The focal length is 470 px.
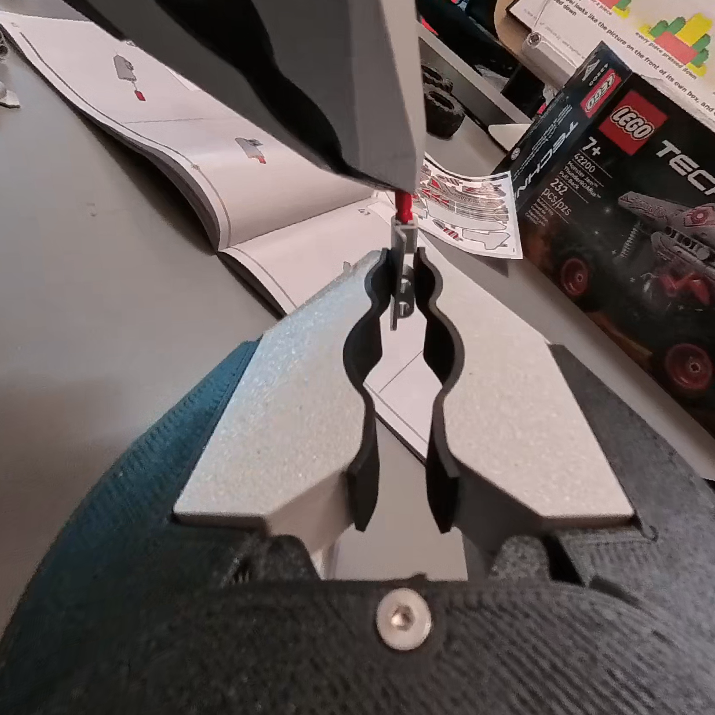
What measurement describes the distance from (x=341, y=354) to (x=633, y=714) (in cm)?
6.4

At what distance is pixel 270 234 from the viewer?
236 mm

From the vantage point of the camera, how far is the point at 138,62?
10.86 inches

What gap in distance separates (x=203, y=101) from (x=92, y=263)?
0.497 feet

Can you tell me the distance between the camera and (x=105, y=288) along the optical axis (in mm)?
186

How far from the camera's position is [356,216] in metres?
0.269

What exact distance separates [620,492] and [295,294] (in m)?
0.172

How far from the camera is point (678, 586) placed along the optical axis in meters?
0.057

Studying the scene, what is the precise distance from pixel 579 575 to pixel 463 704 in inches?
0.85

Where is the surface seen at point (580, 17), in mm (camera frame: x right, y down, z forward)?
(206, -316, 374)

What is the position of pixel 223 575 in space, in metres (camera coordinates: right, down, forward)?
(-0.016, 0.026, 0.063)

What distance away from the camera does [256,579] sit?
6.4cm

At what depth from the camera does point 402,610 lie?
0.185ft

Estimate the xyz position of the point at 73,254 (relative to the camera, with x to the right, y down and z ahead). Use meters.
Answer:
(-0.108, -0.042, 0.188)

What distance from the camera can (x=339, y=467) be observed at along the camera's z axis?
2.87 inches

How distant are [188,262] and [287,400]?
0.148 metres

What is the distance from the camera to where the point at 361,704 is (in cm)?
4.9
